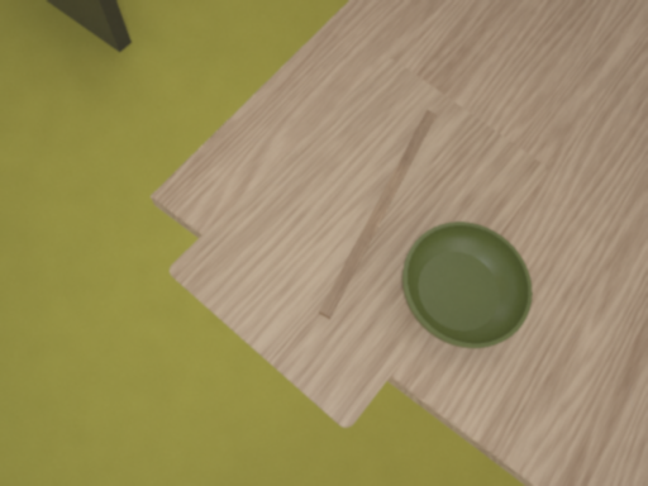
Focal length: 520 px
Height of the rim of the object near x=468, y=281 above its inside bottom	0.030 m
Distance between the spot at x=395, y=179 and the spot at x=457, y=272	0.131 m
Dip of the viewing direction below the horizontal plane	68 degrees
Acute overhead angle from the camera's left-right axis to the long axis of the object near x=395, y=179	63 degrees
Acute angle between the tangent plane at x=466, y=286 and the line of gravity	90 degrees
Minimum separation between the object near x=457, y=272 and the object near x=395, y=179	0.045 m
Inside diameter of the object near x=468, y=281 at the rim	0.130 m
